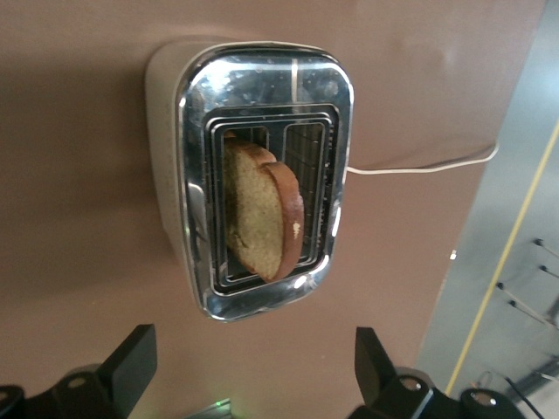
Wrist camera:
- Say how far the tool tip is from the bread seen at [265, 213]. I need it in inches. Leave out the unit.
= 4.3
